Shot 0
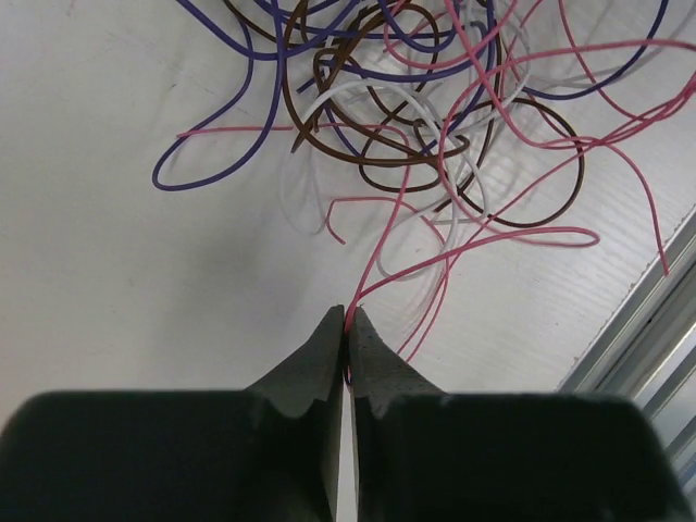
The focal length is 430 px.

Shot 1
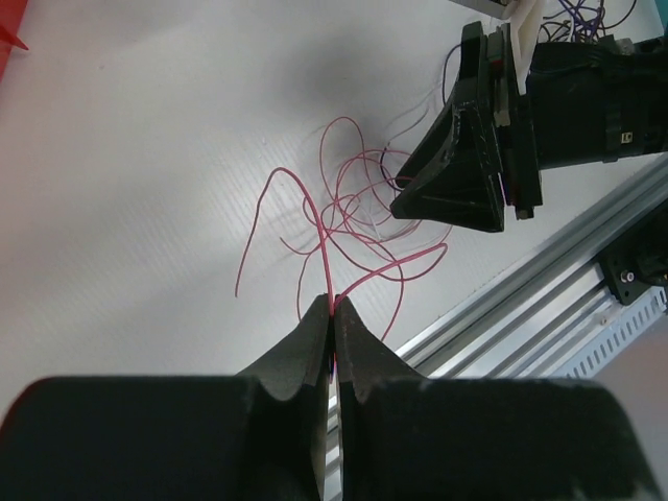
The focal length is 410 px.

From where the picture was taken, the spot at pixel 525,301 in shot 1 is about 41 centimeters away.
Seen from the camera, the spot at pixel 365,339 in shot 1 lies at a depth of 10 centimeters.
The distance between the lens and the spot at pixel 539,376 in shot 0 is 22 centimeters.
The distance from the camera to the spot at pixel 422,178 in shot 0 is 18 centimeters.
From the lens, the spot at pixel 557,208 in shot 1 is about 42 centimeters away.
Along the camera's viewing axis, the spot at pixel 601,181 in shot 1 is 43 centimeters out.
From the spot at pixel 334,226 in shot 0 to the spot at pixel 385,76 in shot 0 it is 6 centimeters.
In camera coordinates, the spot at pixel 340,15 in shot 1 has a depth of 33 centimeters.
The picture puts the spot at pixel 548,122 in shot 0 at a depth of 18 centimeters.
